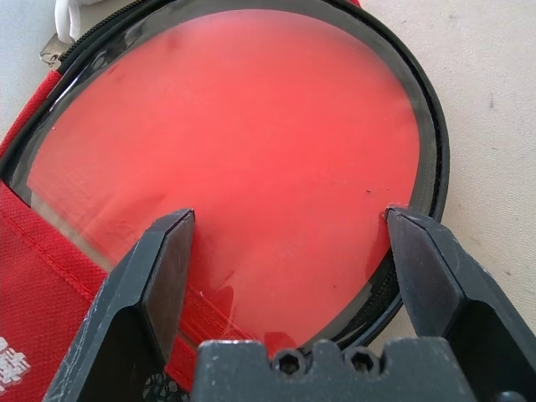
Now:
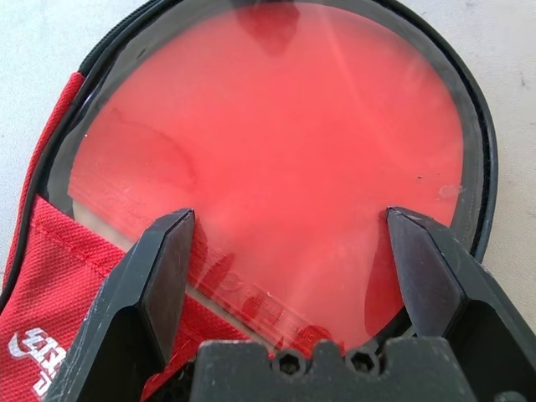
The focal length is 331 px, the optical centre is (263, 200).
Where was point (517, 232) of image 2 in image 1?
hidden
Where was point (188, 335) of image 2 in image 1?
hidden
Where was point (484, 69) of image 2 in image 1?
[455, 87]
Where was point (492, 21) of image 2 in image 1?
[473, 37]
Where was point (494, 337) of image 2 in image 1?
on the gripper
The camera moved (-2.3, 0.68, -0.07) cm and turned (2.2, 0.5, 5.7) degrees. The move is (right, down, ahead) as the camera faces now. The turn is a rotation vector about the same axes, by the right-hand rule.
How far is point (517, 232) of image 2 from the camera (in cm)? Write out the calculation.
Match in image 1: hidden, so can't triangulate
Estimated depth ≈ 12.7 cm
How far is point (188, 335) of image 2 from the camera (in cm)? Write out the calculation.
Match in image 1: hidden, so can't triangulate
Estimated depth ≈ 11.0 cm
